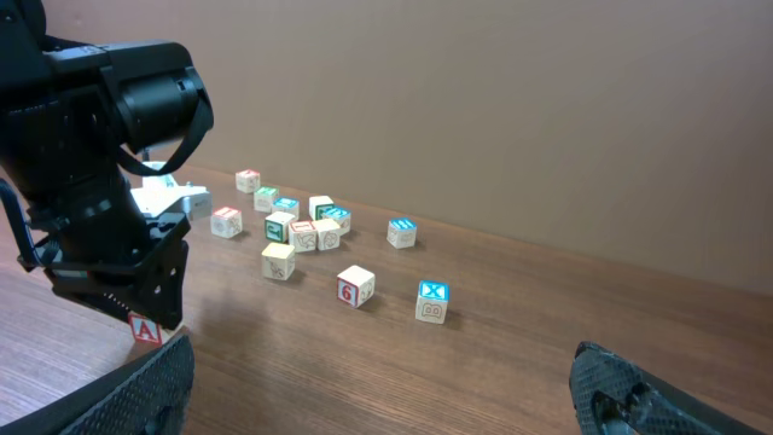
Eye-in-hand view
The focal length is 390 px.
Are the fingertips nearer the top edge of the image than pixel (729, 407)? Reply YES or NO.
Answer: YES
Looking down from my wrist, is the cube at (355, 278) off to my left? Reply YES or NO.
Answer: YES
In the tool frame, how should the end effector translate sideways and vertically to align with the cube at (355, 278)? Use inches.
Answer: left by 1.2, down by 6.3
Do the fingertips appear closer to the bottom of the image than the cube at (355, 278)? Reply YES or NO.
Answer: YES
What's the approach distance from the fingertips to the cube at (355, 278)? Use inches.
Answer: 10.9
